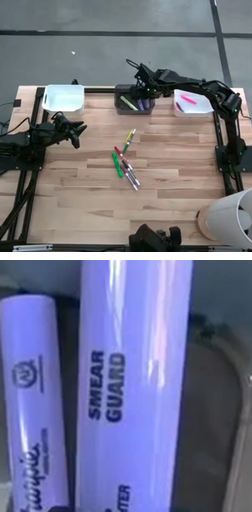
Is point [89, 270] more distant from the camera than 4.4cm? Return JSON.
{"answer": true}
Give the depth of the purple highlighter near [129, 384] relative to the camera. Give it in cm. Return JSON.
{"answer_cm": 8.6}
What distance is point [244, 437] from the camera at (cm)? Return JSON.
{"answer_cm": 18.0}
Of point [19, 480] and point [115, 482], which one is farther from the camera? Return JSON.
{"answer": "point [19, 480]"}
